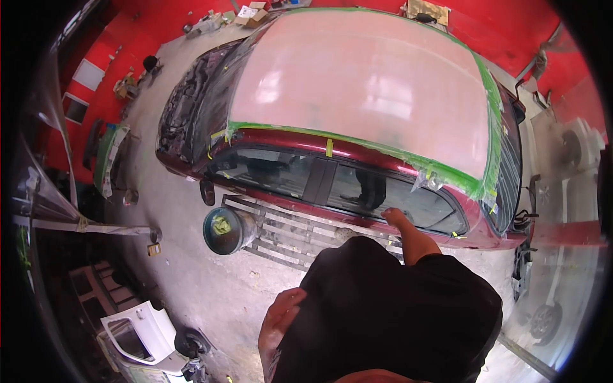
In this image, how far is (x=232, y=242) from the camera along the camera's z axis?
122.4 centimetres

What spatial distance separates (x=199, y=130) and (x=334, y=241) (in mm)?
1465

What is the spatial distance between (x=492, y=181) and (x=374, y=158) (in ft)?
2.29

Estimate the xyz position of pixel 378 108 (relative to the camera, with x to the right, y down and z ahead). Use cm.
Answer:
(26.9, -35.4, 71.4)

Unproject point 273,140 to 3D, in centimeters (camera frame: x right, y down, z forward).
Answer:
(-17.1, -24.6, 84.2)

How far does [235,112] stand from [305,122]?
413 millimetres

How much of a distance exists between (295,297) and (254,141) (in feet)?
2.42

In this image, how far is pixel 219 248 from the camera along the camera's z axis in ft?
3.94

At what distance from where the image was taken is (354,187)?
3.97 metres

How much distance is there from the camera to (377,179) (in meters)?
1.09

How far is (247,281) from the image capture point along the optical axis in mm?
2360

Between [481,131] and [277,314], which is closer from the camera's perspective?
[277,314]

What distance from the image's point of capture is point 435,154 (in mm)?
702

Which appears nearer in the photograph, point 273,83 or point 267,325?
point 267,325

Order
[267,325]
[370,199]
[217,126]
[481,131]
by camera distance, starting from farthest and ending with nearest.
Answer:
[370,199] → [217,126] → [481,131] → [267,325]

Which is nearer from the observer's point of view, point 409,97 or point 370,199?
point 409,97

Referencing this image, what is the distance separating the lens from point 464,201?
0.72m

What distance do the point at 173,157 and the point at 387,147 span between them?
2.12 meters

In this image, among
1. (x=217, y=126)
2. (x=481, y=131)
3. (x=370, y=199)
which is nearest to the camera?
(x=481, y=131)

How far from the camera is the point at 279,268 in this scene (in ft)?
7.40

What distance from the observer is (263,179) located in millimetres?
1607

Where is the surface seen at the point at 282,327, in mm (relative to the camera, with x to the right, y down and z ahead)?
(-54, 242, 298)

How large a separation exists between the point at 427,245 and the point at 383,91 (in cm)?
64.7
